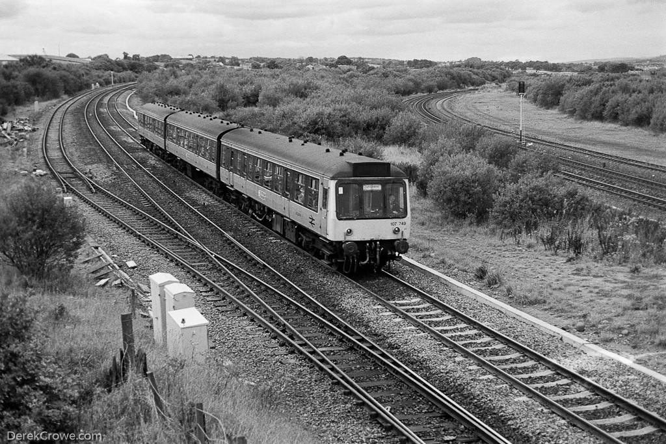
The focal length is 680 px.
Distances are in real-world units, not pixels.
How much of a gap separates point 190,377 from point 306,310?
4501 mm

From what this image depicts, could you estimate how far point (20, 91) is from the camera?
5753 cm

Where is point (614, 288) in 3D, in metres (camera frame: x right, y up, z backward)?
(5.69, -1.35, -13.67)

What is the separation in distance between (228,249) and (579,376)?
10067 millimetres

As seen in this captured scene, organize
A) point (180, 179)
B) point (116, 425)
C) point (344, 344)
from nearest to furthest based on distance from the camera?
point (116, 425) → point (344, 344) → point (180, 179)

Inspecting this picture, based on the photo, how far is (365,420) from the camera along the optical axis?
8867 millimetres

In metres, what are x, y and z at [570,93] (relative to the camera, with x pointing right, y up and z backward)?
(20.83, 11.32, -59.56)

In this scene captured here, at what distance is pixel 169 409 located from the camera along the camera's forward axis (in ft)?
23.9

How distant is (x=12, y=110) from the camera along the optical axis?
52656 millimetres

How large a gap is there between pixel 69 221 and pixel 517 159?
56.2ft

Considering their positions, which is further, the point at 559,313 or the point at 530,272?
the point at 530,272

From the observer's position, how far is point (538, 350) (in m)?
11.0

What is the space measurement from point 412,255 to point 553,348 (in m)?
6.27

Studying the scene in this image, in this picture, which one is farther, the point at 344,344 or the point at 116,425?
the point at 344,344

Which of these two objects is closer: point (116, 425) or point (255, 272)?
point (116, 425)

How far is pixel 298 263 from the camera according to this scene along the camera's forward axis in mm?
16250

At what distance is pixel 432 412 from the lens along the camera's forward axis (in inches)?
357

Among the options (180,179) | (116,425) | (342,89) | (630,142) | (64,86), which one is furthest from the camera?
(64,86)

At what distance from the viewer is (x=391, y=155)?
107 ft

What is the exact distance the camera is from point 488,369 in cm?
1027

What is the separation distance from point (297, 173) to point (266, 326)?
5.44m

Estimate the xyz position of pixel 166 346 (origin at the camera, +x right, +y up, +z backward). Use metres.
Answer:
(-2.51, -1.89, -10.25)

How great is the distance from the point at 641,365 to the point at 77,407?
26.1 feet
